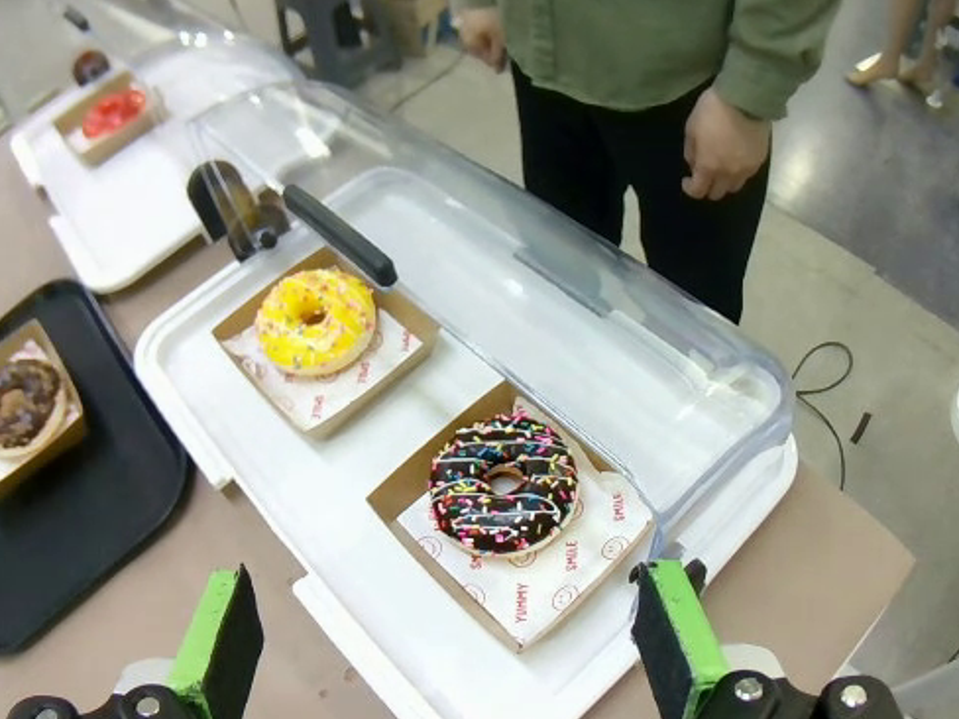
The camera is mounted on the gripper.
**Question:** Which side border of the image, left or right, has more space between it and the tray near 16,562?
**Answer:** Right.

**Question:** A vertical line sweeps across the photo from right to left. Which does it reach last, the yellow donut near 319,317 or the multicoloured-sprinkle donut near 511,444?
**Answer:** The yellow donut.

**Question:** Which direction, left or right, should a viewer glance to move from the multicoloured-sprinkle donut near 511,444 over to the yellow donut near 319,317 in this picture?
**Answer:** Left.

